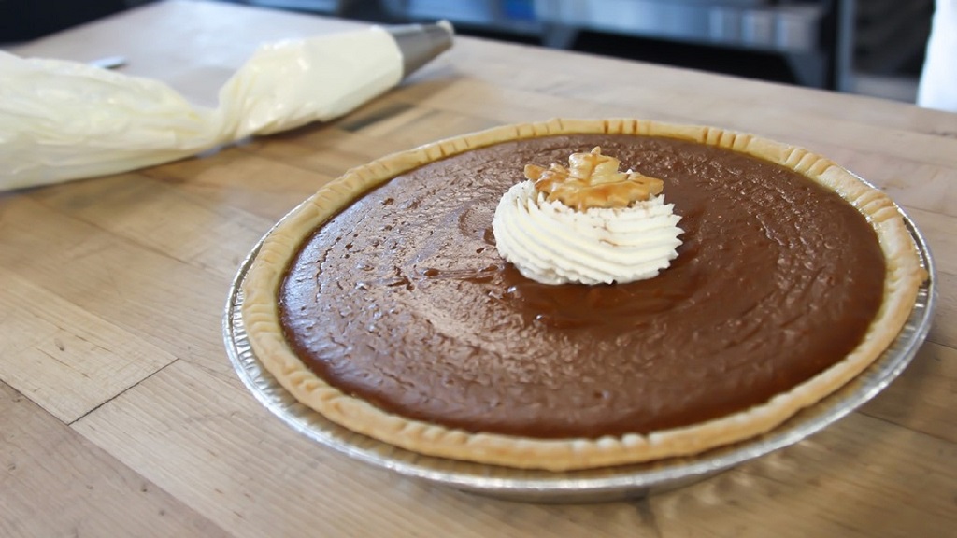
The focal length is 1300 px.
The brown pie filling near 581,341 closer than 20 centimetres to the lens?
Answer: No
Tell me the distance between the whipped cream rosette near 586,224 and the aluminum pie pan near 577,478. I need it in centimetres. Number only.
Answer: 10.6
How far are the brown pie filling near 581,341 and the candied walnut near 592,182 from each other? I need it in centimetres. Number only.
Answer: 6.6
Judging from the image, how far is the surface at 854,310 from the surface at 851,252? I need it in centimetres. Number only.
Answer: 3.5
